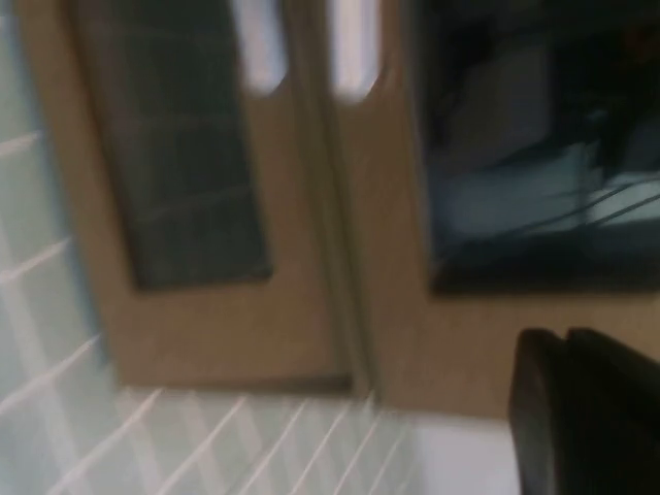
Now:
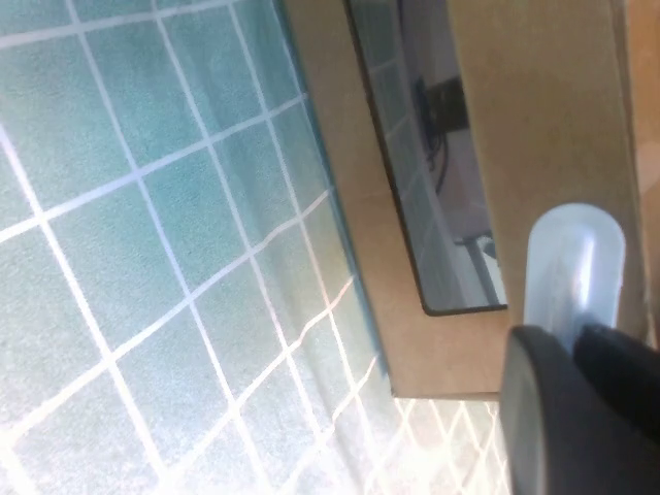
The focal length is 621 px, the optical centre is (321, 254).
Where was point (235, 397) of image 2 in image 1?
out of view
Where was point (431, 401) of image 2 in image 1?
[187, 399]
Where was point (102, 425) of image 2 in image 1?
out of view
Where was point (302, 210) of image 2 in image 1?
out of view
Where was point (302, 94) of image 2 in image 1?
out of view
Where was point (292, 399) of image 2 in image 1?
out of view
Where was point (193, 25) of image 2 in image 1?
out of view
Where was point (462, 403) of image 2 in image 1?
[243, 403]
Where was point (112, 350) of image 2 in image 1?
out of view
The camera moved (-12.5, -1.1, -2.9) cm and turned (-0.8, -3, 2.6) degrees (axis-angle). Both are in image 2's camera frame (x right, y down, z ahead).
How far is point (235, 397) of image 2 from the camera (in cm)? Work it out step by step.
Match in image 1: out of view, so can't triangulate
Estimated depth ≈ 24.3 cm
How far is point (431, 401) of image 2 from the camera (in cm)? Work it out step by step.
Match in image 1: (187, 399)
Lens distortion: small
With the camera's turn undone = (187, 399) rotated by (0.8, 3, -2.6) degrees = (227, 394)
Parallax in x = 227 - 431 = -204 px
Pixels from centre = 227 - 321 = -94 px
Depth = (focal length · move right - pixels from centre · move ahead) / parallax = (621 · (-12.5) - (-94) · (-2.9)) / (-204) = (-7762.5 - 272.6) / (-204) = -8035.1 / (-204) = 39.4 cm
